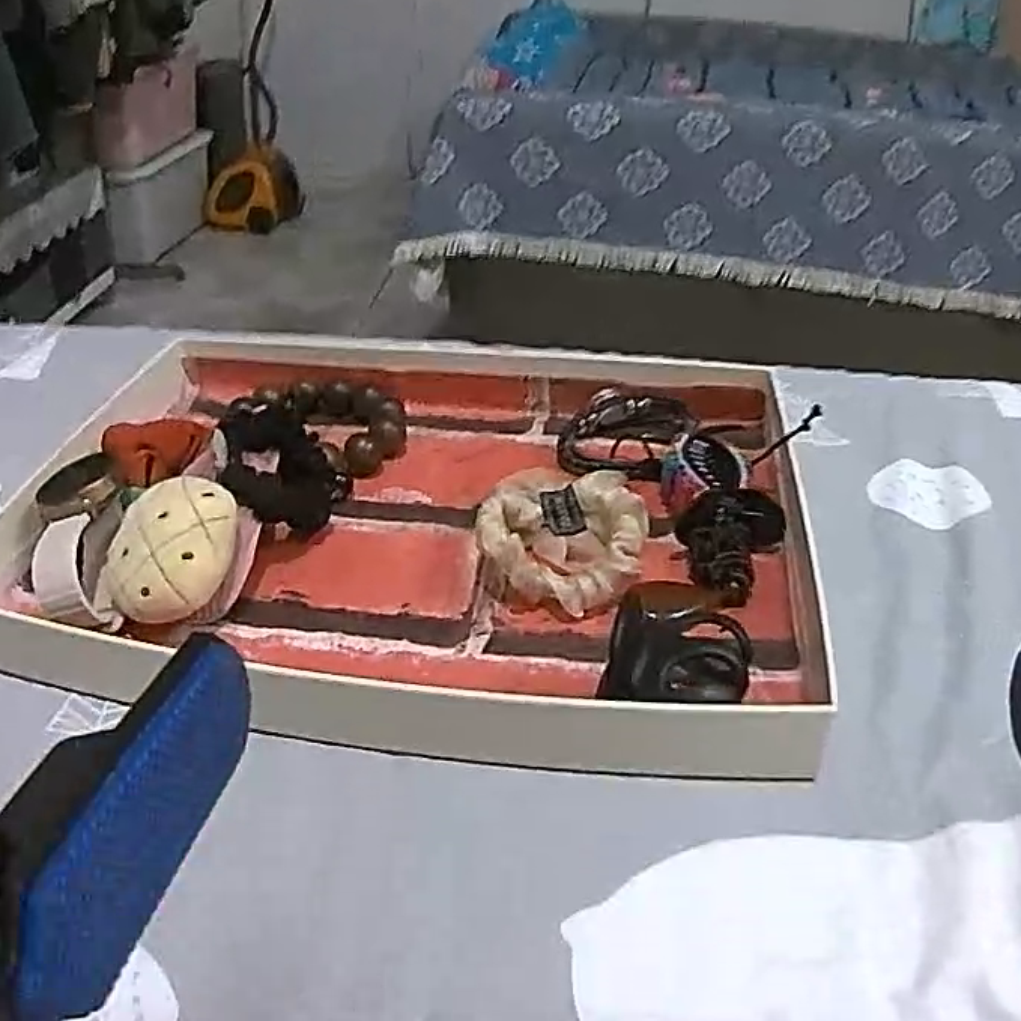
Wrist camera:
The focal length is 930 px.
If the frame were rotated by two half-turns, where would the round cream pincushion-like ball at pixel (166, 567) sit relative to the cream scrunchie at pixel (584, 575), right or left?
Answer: Left
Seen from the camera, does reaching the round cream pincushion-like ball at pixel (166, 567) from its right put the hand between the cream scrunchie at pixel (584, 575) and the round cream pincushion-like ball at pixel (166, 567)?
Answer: Yes
